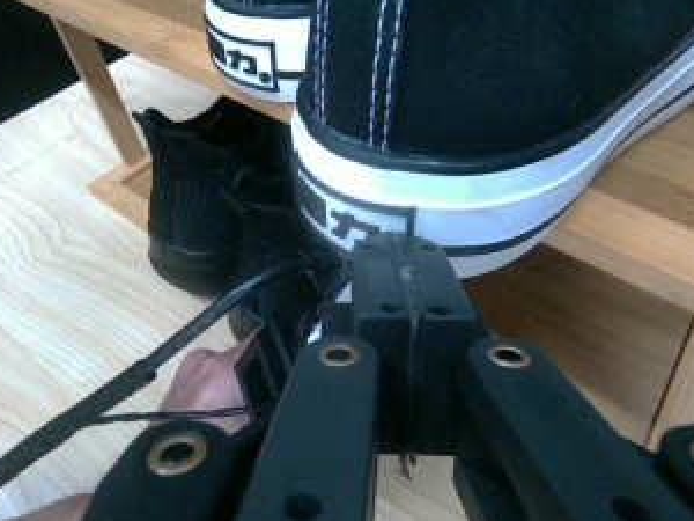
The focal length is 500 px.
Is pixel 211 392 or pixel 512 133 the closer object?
pixel 512 133

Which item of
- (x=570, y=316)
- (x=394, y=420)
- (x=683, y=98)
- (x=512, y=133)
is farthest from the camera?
(x=570, y=316)

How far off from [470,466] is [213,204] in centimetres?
25.2

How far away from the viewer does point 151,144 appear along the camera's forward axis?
0.909 ft

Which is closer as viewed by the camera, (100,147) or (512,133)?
(512,133)

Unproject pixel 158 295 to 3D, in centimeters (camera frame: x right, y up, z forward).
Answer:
(-13.7, -2.5, 36.3)

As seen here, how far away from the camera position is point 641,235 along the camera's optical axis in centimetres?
13.6

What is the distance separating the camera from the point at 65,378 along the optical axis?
12.74 inches

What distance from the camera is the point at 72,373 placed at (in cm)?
32.6

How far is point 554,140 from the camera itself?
0.107 meters

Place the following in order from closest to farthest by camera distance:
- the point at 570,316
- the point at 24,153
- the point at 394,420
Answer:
the point at 394,420 → the point at 570,316 → the point at 24,153

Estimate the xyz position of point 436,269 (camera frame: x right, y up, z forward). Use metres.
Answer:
(0.017, -0.002, 0.095)

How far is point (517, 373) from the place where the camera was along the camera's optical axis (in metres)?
0.069

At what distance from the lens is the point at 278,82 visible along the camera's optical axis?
170 millimetres

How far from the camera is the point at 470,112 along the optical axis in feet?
0.378

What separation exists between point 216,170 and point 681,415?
0.302 m

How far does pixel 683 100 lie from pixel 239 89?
0.500 feet

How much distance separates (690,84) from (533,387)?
0.144 meters

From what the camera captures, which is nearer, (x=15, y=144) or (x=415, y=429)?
(x=415, y=429)

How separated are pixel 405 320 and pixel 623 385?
28.3 centimetres

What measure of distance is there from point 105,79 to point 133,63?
8.25 inches

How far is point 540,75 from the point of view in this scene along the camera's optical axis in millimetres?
120

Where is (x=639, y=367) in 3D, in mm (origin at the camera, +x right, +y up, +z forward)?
(181, -66, 312)
